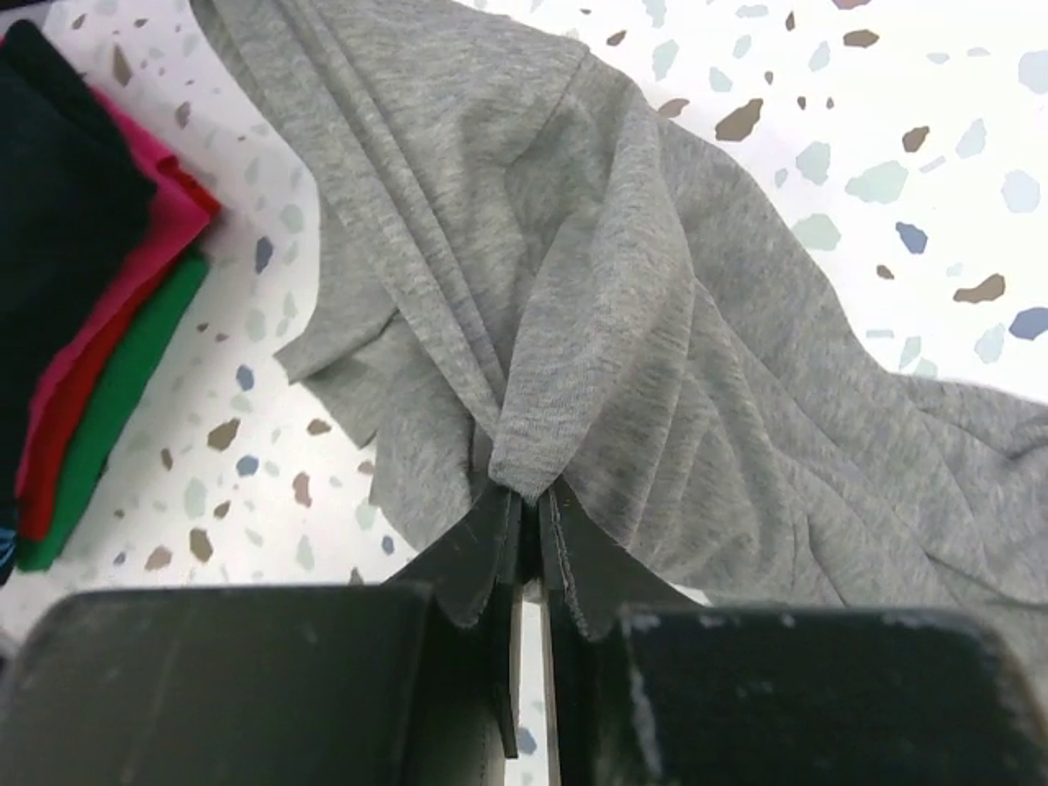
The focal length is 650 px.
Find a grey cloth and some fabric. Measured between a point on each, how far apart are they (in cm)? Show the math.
Grey cloth: at (758, 438), depth ≈ 22.0 cm
Fabric: at (133, 364), depth ≈ 37.9 cm
Difference in the image plane ≈ 31.8 cm
Depth difference = 37.9 - 22.0 = 15.9 cm
Distance = sqrt(difference in the image plane^2 + depth difference^2) = sqrt(31.8^2 + 15.9^2) = 35.6 cm
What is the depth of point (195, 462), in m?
0.383
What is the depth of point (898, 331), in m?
0.270
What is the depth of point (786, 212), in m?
0.287
